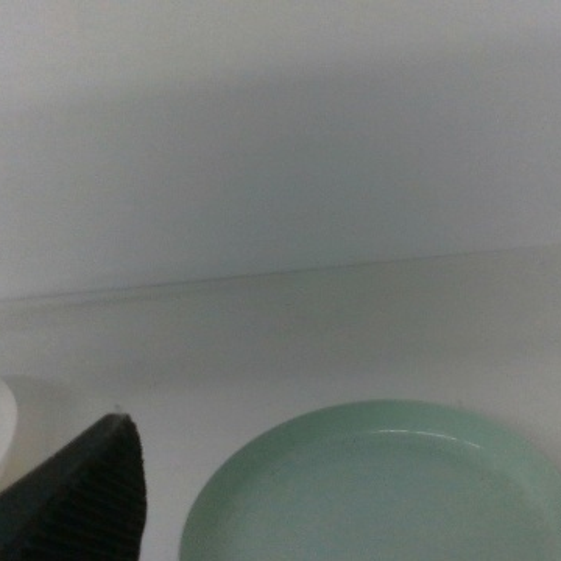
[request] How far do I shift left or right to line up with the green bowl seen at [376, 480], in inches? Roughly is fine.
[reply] right by 1 inch
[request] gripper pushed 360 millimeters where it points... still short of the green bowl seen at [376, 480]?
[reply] no
